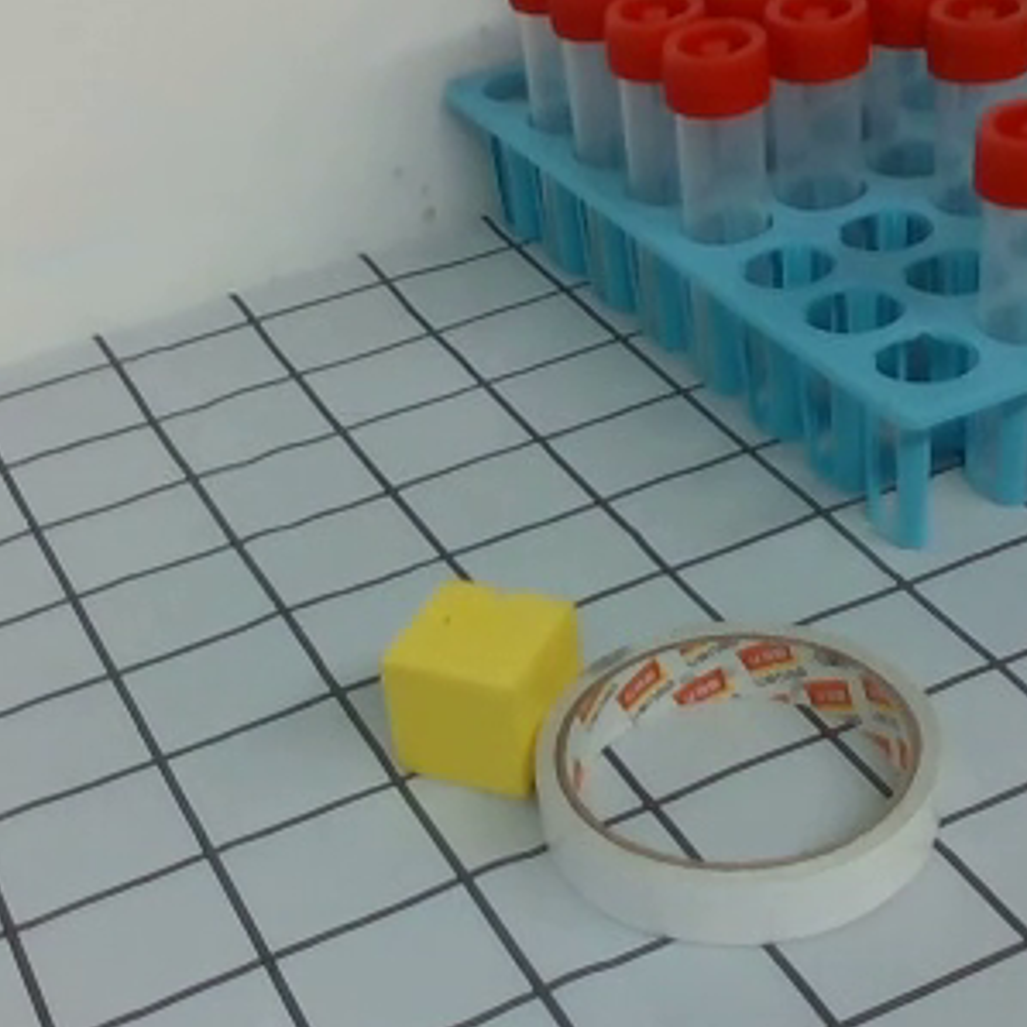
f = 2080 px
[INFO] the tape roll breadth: 3 inches
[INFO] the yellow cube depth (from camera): 19 inches
